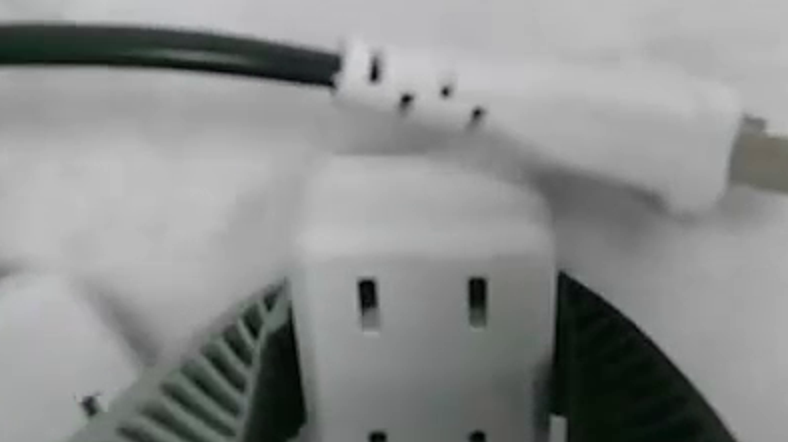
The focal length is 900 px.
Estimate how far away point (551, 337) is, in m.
0.101
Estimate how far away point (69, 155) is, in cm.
12.0
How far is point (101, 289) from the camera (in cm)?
12.8
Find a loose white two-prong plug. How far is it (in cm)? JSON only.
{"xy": [557, 117], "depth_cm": 9.8}
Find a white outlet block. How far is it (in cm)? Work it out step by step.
Pixel: (421, 351)
Edges: (301, 362), (551, 362)
Size in the image = 551 - 301 = 250 px
True size ≈ 2.8 cm
Distance from the camera = focal length · true size / size in the image = 900 · 2.8 / 250 = 10.1 cm
